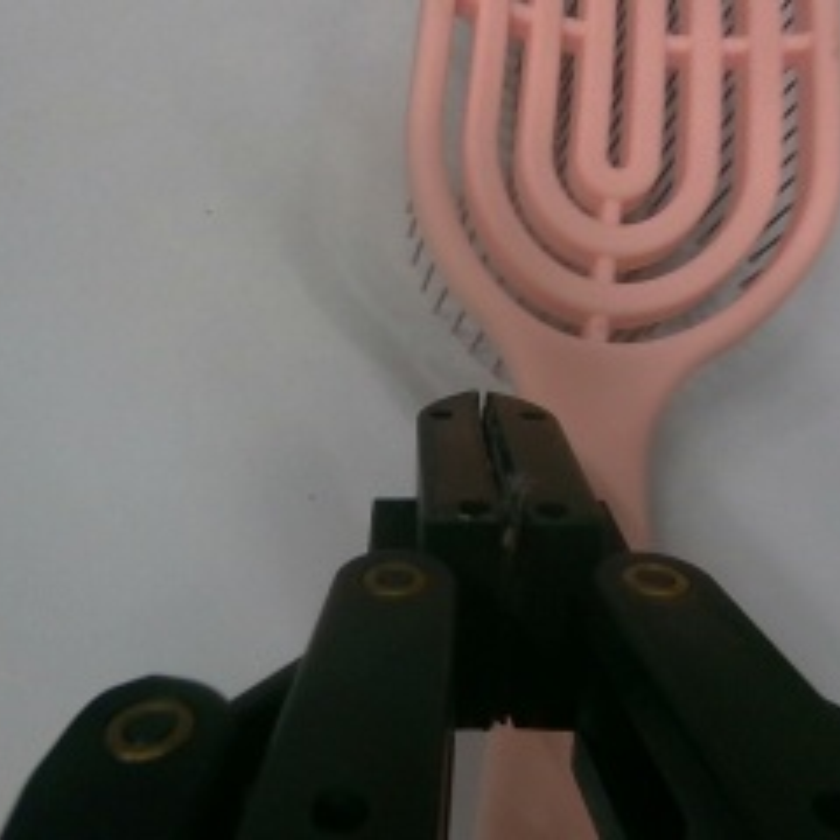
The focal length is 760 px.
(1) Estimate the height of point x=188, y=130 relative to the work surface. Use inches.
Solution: Around 0.0 in
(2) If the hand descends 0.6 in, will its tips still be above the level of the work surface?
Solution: Yes
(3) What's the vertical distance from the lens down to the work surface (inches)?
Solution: Around 5.6 in
